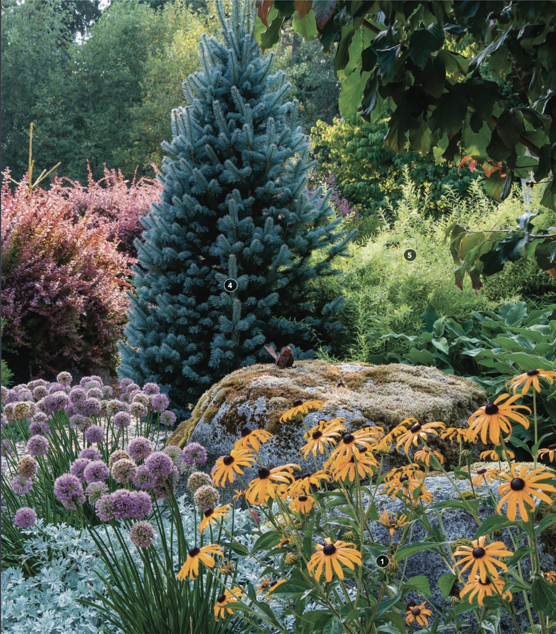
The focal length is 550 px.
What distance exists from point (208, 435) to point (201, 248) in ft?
5.78

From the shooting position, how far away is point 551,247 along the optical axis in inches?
57.5

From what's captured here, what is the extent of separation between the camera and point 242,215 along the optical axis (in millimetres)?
4273

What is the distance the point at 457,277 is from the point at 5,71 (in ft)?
70.9

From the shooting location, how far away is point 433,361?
12.4 feet

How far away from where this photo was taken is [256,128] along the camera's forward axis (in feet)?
14.6

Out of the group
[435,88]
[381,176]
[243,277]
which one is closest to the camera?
[435,88]

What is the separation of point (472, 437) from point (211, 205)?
3.55 metres

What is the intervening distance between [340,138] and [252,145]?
26.4 ft

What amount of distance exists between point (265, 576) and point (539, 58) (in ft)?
5.91

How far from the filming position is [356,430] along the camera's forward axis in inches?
100

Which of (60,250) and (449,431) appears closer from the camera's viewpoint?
(449,431)

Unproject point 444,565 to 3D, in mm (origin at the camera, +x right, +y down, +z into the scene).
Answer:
(544, 810, 1808)

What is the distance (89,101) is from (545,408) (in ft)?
71.5

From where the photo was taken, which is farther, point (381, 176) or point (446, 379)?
point (381, 176)

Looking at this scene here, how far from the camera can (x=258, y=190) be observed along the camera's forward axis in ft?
13.9

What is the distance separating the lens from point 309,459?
252 centimetres

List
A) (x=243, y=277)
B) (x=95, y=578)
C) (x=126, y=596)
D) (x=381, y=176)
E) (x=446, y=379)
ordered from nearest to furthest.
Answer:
(x=126, y=596) → (x=95, y=578) → (x=446, y=379) → (x=243, y=277) → (x=381, y=176)

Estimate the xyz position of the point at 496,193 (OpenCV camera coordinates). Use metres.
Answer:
(0.65, -0.37, 1.64)

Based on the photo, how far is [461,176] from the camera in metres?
10.6

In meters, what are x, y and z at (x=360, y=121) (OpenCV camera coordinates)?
(1.62, -3.87, 10.98)

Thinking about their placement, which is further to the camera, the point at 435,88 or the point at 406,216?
the point at 406,216

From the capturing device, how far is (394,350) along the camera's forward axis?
4.29 m
